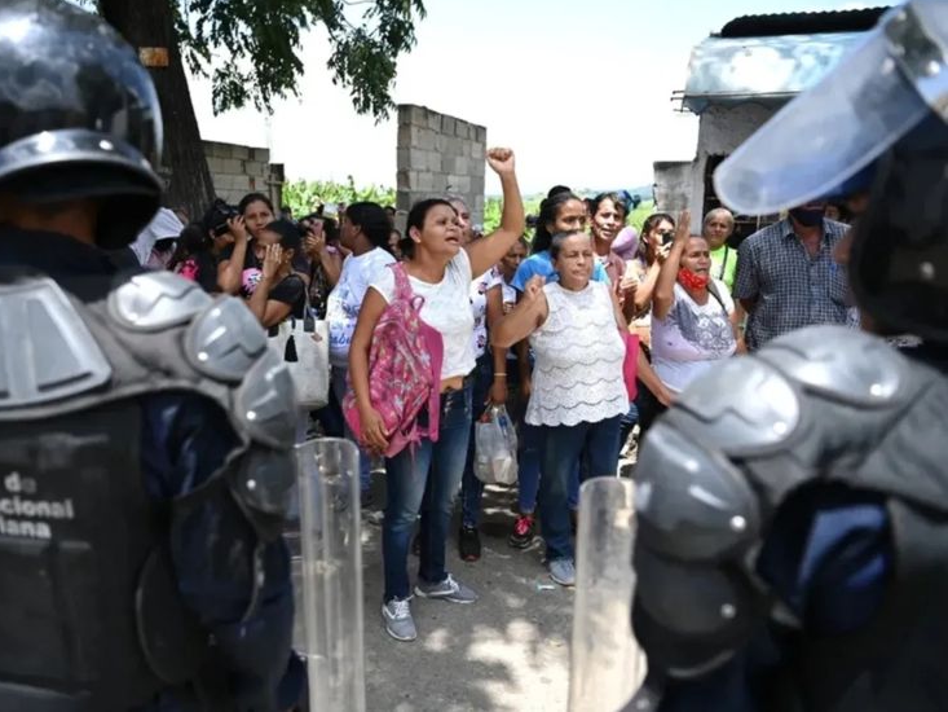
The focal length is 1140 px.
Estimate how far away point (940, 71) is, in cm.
187.6
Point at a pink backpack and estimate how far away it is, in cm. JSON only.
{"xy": [401, 370], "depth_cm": 380.9}
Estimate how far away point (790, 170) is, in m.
2.00
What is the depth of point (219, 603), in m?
2.18
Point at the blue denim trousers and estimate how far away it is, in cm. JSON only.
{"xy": [424, 495], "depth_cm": 417.0}
